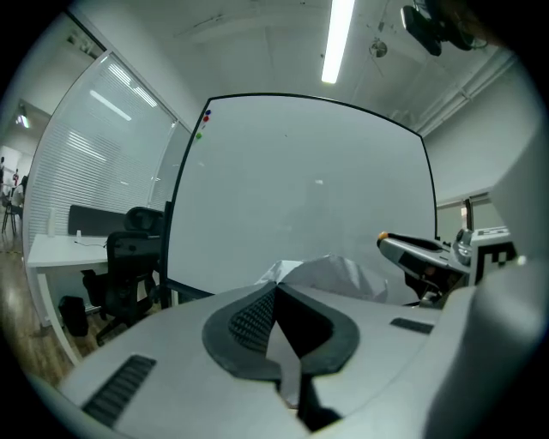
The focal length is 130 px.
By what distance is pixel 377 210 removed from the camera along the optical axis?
1.306 ft

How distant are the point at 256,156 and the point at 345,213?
1.212ft

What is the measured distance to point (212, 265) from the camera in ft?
1.36

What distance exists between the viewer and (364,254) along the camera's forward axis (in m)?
0.39

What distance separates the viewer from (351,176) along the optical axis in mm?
414

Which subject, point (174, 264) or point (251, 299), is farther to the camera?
point (174, 264)

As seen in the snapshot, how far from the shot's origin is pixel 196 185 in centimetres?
44.6

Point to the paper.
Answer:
(330,275)

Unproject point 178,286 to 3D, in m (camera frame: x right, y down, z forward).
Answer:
(-0.375, 0.264, 0.407)

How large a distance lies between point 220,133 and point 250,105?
0.636 ft

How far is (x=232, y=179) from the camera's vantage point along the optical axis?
43.7 cm

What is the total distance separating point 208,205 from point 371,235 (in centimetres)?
59.2

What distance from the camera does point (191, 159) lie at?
0.46 m

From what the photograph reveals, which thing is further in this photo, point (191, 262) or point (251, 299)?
point (191, 262)

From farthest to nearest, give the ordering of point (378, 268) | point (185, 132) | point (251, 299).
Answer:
point (185, 132)
point (378, 268)
point (251, 299)

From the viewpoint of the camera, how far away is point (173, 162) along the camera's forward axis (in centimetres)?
154.7

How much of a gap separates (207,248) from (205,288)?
15.2cm

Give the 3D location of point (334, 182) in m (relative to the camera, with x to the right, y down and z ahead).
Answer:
(0.209, -0.130, 0.415)
